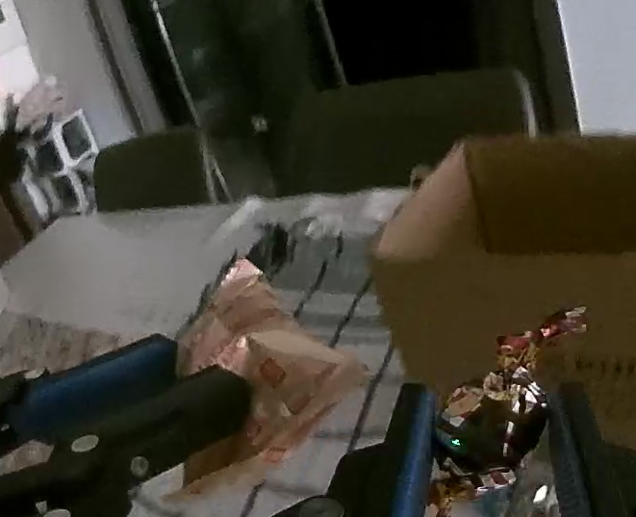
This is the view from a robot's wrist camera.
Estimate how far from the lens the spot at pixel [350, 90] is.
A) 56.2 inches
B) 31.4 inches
B
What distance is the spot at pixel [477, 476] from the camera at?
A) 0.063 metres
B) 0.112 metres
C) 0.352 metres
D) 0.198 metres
B
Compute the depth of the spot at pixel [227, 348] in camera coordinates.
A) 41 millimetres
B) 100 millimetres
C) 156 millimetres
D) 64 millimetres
C
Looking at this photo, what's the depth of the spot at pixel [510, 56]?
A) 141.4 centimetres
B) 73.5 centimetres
A
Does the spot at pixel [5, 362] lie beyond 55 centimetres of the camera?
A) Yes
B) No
A
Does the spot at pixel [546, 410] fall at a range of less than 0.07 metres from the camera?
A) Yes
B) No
B
